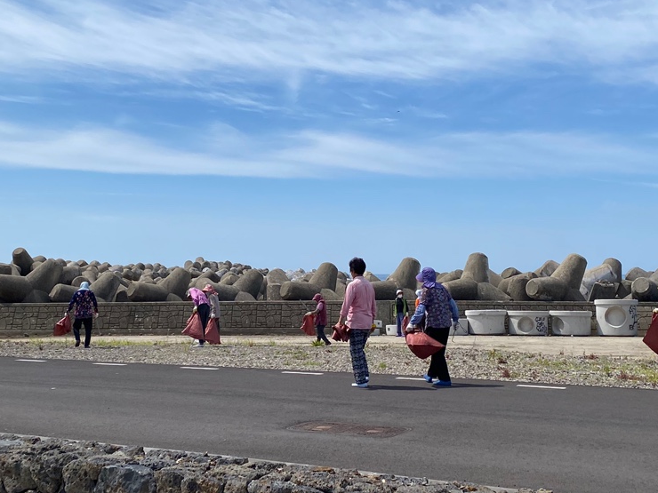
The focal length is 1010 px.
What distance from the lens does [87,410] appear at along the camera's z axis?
1253 centimetres

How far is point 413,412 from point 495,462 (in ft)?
10.8

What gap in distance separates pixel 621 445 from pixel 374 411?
3.32m

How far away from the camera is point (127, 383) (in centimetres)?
1582

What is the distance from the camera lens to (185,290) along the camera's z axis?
36.6m

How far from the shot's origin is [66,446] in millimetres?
6651

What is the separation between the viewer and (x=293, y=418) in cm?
1172

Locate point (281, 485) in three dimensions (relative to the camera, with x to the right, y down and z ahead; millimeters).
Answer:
(-256, 1273, 5420)

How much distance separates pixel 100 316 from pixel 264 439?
22409 millimetres

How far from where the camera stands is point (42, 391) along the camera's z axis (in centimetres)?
1478

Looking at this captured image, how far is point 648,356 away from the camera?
809 inches

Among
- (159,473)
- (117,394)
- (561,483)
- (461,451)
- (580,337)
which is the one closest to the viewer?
(159,473)

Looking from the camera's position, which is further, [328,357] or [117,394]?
[328,357]

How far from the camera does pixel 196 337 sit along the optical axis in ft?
77.8

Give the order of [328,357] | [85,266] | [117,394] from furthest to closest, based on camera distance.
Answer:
1. [85,266]
2. [328,357]
3. [117,394]

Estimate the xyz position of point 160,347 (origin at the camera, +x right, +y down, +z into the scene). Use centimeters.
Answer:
(-398, 239, 2372)

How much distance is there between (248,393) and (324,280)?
2124cm

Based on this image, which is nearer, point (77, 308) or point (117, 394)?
point (117, 394)

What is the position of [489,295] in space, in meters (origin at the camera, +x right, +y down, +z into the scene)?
(4.85, 1.48, 30.95)

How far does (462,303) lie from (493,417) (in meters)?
18.3

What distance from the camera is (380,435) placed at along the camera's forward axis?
10.5 meters

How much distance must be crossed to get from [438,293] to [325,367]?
4.26m

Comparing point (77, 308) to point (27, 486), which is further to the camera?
point (77, 308)
